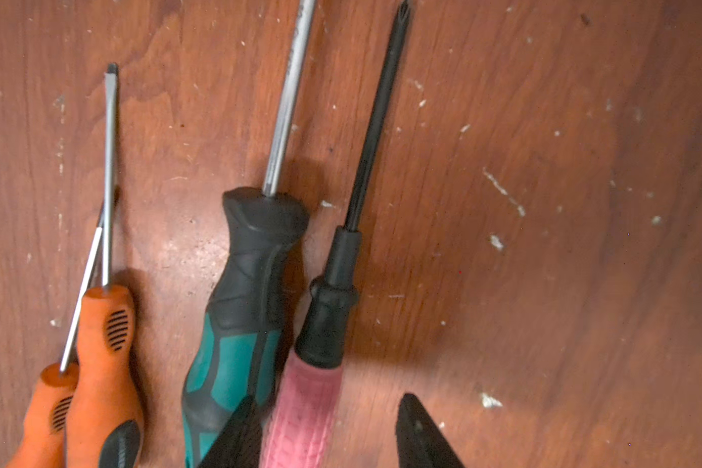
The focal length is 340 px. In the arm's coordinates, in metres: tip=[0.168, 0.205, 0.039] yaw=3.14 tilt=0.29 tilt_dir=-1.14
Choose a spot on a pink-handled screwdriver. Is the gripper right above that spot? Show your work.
Pink-handled screwdriver: at (299, 439)
Spot straight below the gripper: (333, 380)
Offset right in the picture: about -0.011 m
Offset up in the picture: about -0.018 m
Picture right, in the arm's axes = (cos(yaw), sin(yaw)) = (cos(3.14), sin(3.14)) = (-1.000, 0.002)
Picture up, in the arm's axes = (-sin(yaw), cos(yaw)) = (-0.002, -1.000)
Move = offset right * picture right + offset up * picture up = -0.011 * (-1.000, 0.002) + (-0.018) * (-0.002, -1.000) = (0.011, 0.018) m
Goal = tip + move = (0.168, 0.205) + (0.011, 0.018) = (0.179, 0.223) m
Length of the move = sqrt(0.011^2 + 0.018^2) = 0.021 m
Lined up (within 0.02 m)? 0.021 >= 0.02, so no
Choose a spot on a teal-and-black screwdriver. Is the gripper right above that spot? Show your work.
Teal-and-black screwdriver: at (231, 361)
Spot straight below the gripper: (333, 380)
Offset right in the picture: about -0.029 m
Offset up in the picture: about 0.011 m
Picture right, in the arm's axes = (cos(yaw), sin(yaw)) = (cos(3.14), sin(3.14)) = (-1.000, 0.002)
Picture up, in the arm's axes = (-sin(yaw), cos(yaw)) = (-0.002, -1.000)
Move = offset right * picture right + offset up * picture up = -0.029 * (-1.000, 0.002) + 0.011 * (-0.002, -1.000) = (0.029, -0.011) m
Goal = tip + move = (0.168, 0.205) + (0.029, -0.011) = (0.197, 0.194) m
Length of the move = sqrt(0.029^2 + (-0.011)^2) = 0.031 m
Lined up (within 0.02 m)? 0.031 >= 0.02, so no
